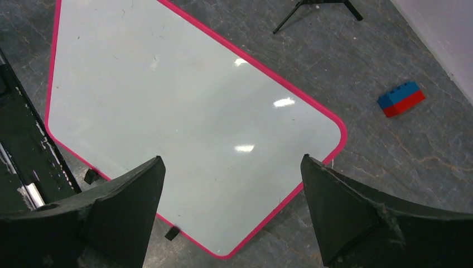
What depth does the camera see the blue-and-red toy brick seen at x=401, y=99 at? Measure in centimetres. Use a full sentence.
In this image, the depth of the blue-and-red toy brick seen at x=401, y=99 is roughly 43.3 cm.
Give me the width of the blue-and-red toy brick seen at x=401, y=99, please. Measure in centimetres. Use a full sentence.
Width-wise, the blue-and-red toy brick seen at x=401, y=99 comes in at 4.4 cm.
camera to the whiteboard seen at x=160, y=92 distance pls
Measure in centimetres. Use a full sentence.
The z-distance from the camera to the whiteboard seen at x=160, y=92 is 28.0 cm.
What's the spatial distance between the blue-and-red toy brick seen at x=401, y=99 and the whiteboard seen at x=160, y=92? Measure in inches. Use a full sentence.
The vector from the blue-and-red toy brick seen at x=401, y=99 to the whiteboard seen at x=160, y=92 has a length of 16.4 in.
